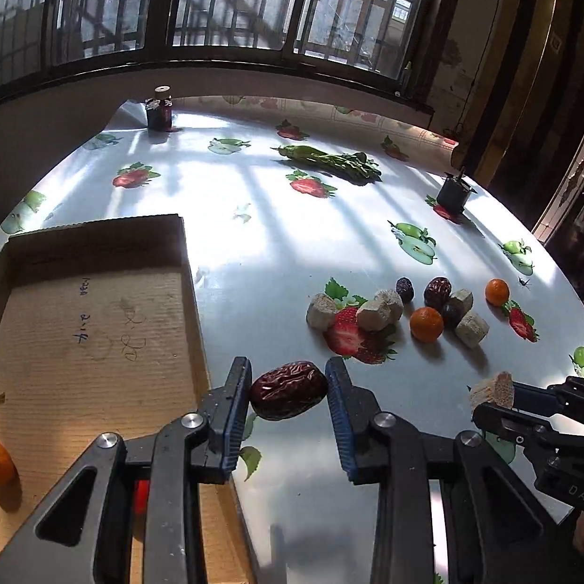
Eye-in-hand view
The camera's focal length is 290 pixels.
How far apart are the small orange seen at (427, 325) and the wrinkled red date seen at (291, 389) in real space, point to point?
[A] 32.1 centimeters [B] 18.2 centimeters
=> B
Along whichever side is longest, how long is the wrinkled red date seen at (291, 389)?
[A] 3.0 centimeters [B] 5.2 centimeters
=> A
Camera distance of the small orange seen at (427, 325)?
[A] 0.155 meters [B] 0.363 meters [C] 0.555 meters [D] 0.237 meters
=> D
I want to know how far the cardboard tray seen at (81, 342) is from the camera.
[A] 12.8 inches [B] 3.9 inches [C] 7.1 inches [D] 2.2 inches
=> C
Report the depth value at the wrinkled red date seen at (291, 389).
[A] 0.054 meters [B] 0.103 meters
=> B
